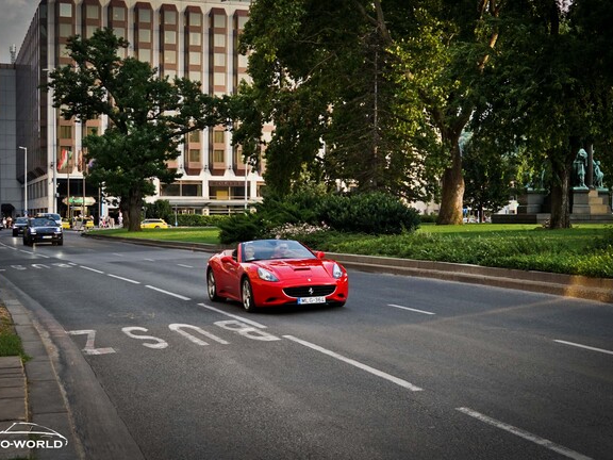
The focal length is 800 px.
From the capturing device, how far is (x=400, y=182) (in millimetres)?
42655

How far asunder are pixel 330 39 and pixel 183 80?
20.7 meters

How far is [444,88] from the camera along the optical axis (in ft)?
117

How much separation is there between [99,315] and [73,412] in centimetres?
720

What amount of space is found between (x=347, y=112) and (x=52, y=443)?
38.6 m

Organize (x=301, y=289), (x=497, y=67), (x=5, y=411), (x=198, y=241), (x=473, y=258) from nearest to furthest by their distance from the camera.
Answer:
(x=5, y=411)
(x=301, y=289)
(x=473, y=258)
(x=497, y=67)
(x=198, y=241)

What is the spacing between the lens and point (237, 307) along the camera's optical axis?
1520cm

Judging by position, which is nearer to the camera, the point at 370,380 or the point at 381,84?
the point at 370,380

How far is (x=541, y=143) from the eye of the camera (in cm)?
2879

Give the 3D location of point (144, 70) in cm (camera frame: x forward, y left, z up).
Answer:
(6334, 1285, 1260)

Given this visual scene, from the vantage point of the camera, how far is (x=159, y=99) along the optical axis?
64.1 m

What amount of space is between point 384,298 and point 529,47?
47.4 feet

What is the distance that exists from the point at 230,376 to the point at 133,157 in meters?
55.5

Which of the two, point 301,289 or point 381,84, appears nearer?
point 301,289

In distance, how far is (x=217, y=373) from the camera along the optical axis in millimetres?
8811

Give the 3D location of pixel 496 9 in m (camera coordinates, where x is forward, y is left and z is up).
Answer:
(38.07, -9.07, 10.54)

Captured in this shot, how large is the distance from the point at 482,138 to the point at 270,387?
23.8m

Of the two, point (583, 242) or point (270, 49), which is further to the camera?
point (270, 49)

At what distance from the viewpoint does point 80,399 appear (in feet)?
25.1

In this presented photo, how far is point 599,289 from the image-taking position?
52.6 feet

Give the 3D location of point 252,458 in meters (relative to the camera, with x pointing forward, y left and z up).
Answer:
(5.65, 0.38, -1.62)

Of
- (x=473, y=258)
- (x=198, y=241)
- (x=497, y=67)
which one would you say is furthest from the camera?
(x=198, y=241)

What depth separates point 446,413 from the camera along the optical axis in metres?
6.84
